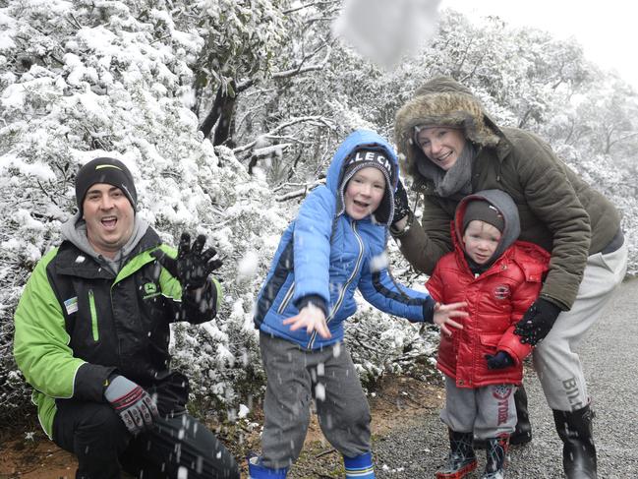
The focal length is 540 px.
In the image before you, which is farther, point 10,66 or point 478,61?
point 478,61

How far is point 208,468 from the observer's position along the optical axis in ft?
8.09

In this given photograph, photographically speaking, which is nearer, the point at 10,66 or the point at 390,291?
the point at 390,291

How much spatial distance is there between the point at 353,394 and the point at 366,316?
1.80 meters

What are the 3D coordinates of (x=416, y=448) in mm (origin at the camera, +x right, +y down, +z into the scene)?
(640, 1371, 3523)

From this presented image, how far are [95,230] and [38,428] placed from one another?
70.0 inches

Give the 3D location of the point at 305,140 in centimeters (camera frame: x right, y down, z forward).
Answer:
(-22, -156, 841)

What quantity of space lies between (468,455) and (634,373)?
10.9 ft

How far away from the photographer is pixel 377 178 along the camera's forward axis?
2.60m

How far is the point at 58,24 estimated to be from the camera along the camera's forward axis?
12.9 ft

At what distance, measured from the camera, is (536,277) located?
275 cm

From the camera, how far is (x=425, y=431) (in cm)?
383

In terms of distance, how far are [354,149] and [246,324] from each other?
5.20 ft

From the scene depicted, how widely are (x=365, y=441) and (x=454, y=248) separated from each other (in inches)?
46.5

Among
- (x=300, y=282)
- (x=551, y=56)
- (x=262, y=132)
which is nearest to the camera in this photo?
(x=300, y=282)

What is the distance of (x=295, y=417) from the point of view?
2.42m

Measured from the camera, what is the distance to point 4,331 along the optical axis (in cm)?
330

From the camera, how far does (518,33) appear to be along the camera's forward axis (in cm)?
1409

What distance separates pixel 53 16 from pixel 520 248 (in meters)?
3.63

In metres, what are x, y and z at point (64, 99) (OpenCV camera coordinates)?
(-1.51, -0.83, 3.19)

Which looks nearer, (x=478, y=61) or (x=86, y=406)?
(x=86, y=406)

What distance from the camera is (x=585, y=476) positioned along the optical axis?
2.73m

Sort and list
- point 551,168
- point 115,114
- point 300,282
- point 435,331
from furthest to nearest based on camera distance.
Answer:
point 435,331, point 115,114, point 551,168, point 300,282
